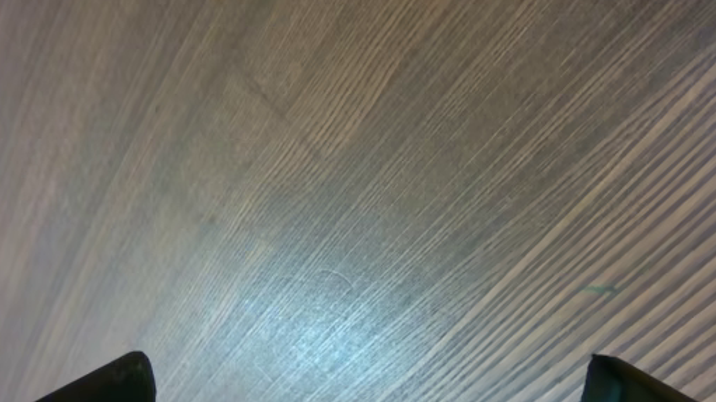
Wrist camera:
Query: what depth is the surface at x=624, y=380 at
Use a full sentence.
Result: The camera sees the surface at x=624, y=380 at a depth of 79 mm.
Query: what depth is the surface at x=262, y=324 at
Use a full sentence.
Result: The camera sees the surface at x=262, y=324 at a depth of 323 mm.
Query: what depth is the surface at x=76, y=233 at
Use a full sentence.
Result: The camera sees the surface at x=76, y=233 at a depth of 408 mm.
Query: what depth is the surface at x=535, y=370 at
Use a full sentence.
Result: The camera sees the surface at x=535, y=370 at a depth of 241 mm.
